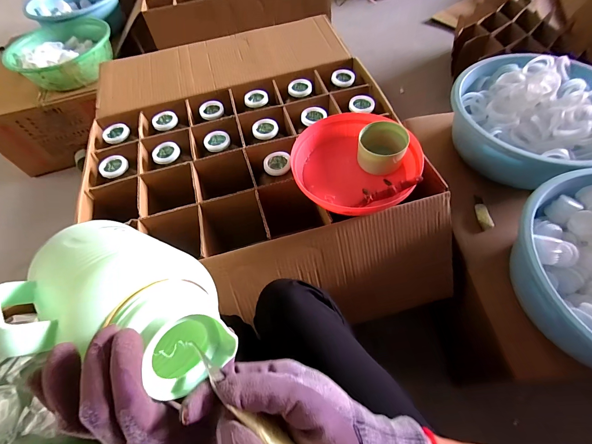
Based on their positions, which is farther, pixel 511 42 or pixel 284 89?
pixel 511 42

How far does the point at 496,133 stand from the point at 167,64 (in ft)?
2.803

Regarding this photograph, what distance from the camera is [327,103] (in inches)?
28.40

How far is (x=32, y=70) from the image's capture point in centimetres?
96.3

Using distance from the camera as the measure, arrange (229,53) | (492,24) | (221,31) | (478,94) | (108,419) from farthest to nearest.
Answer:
(492,24), (221,31), (229,53), (478,94), (108,419)

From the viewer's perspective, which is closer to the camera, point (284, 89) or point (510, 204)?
point (510, 204)

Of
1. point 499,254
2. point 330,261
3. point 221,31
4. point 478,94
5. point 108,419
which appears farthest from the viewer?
point 221,31

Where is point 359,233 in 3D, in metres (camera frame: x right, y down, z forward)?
(0.115, 0.021, 0.522)

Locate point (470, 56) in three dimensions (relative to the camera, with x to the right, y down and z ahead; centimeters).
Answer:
(78.3, -74.1, 129.4)

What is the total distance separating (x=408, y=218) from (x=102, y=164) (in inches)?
25.71

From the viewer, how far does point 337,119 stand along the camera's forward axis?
0.607 metres

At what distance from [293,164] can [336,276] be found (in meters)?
0.226

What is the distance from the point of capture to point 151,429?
0.186m

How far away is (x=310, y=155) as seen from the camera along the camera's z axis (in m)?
0.592

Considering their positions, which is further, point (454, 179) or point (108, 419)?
point (454, 179)

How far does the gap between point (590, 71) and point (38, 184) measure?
191.6 centimetres

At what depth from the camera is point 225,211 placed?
2.001ft

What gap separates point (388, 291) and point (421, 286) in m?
0.096

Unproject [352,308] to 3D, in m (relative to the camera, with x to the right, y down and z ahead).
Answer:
(0.165, 0.249, 0.836)

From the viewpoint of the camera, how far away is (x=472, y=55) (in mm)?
1289

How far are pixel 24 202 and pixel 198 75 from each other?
90.3cm

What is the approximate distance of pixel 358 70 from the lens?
2.505 feet

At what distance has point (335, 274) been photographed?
0.543 meters
